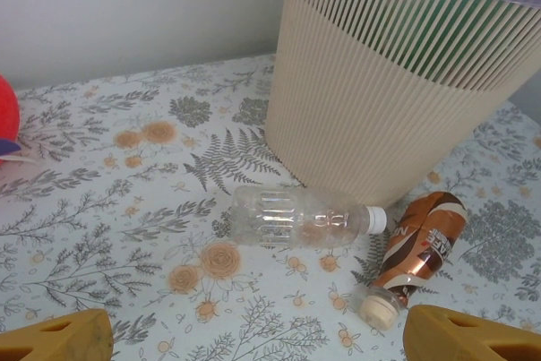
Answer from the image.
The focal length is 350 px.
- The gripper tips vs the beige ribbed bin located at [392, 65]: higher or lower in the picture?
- Lower.
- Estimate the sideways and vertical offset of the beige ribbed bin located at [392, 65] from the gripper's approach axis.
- 4.1 in right, 1.8 in up.
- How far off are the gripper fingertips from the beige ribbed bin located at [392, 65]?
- 9.6 in.
